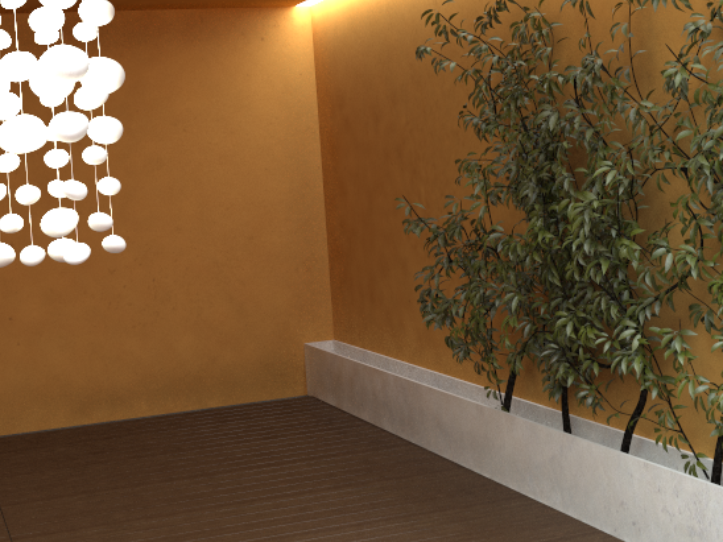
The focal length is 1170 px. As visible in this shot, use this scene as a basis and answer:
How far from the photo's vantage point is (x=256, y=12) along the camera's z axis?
879 cm

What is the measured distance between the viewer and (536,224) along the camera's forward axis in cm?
528

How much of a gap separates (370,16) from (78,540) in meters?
4.03

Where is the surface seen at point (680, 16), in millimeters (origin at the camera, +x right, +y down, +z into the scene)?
(1326, -1066, 4954)

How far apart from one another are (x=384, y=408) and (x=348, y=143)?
6.53 feet

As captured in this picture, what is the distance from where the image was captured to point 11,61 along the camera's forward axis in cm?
345

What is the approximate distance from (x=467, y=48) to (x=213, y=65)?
264 centimetres

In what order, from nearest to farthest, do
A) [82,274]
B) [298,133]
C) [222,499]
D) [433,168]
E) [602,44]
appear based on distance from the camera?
1. [602,44]
2. [222,499]
3. [433,168]
4. [82,274]
5. [298,133]

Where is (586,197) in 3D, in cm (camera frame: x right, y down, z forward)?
(94, -31, 501)

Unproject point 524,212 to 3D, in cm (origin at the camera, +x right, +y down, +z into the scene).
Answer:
(86, -31, 630)

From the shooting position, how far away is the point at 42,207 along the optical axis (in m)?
8.26

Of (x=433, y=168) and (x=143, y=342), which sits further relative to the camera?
(x=143, y=342)

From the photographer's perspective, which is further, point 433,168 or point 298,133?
point 298,133

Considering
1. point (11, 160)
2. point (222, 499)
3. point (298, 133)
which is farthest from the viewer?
point (298, 133)

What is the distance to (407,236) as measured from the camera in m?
7.72

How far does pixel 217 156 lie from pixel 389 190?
5.12 ft

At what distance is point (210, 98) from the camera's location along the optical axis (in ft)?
28.5

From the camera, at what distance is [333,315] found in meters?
9.14

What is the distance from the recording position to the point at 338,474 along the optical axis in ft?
21.9

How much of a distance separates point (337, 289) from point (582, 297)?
3748 millimetres

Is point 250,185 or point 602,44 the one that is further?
point 250,185

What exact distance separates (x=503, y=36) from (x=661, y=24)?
4.44ft

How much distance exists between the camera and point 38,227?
826 centimetres
